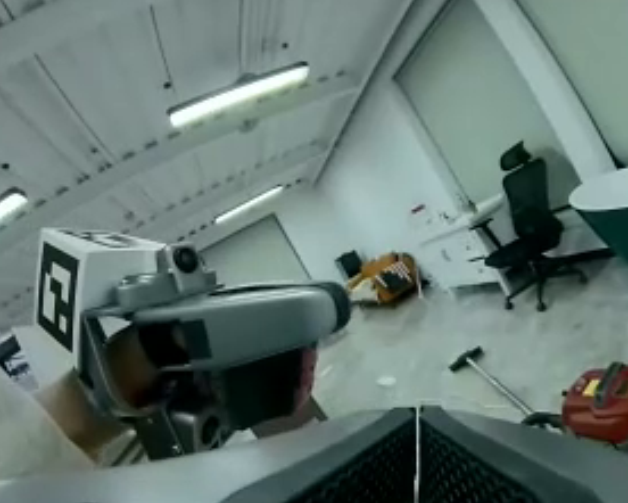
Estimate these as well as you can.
From where the picture was taken, the vacuum cleaner located at [617, 397] is about 0.57 m away.
The 3D distance between pixel [258, 67] and the vacuum cleaner located at [617, 397] comes to 3.36 m.
In camera coordinates, pixel [258, 67] has a depth of 2.97 m.
